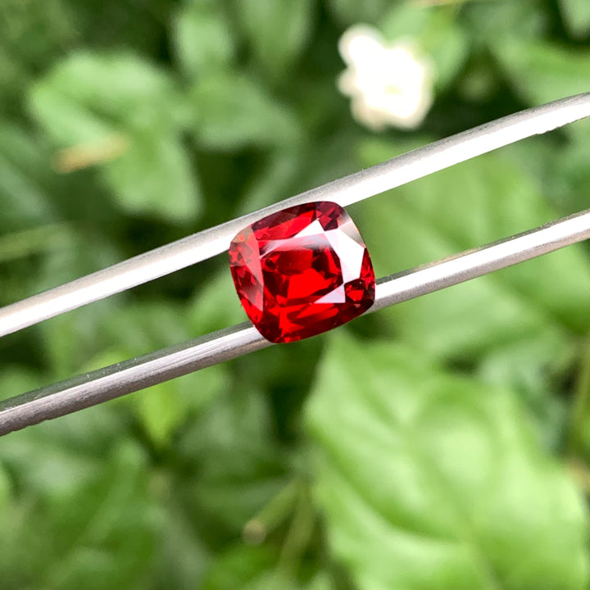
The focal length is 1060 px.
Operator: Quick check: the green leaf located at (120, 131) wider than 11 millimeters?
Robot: Yes.
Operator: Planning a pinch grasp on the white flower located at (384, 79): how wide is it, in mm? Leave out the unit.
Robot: 21
